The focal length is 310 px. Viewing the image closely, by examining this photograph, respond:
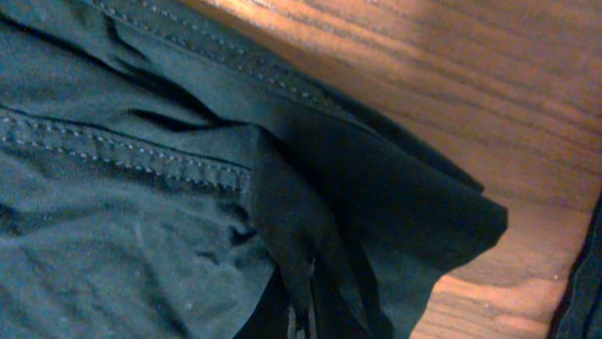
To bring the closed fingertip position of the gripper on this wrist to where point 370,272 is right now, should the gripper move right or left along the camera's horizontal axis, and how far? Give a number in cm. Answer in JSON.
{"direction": "right", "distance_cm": 2.7}

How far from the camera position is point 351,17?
101mm

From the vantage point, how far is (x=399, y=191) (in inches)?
4.13

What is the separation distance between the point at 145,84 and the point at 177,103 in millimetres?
12

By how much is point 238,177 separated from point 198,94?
30 mm

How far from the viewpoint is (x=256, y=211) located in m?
0.102

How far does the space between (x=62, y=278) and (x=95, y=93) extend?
0.070m

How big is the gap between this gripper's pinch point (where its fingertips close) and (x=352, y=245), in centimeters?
2.7

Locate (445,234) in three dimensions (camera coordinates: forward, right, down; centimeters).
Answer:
(10.9, 5.3, 2.4)

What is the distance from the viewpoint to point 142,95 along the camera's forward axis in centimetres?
9.8

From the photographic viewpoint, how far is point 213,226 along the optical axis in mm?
110

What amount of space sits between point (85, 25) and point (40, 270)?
8.8cm

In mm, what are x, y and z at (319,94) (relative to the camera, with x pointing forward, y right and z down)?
(100, 7, -24)

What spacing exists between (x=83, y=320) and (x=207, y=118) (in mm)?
92

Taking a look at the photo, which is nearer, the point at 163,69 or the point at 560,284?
the point at 163,69

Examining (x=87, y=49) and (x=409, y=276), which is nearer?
(x=87, y=49)

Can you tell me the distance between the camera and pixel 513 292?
0.127 meters

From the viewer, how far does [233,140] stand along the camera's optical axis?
0.103 metres

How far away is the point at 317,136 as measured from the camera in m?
0.102

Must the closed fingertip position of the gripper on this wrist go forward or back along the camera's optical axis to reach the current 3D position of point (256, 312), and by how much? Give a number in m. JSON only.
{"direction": "back", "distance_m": 0.033}

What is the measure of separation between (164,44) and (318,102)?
51 mm

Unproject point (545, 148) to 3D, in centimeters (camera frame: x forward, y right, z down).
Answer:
(11.4, 9.3, -0.7)

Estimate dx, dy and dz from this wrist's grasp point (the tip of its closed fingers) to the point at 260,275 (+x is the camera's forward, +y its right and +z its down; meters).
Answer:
(0.019, -0.014, 0.005)

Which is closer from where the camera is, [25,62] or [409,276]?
[25,62]

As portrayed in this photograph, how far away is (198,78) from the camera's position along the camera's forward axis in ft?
0.319
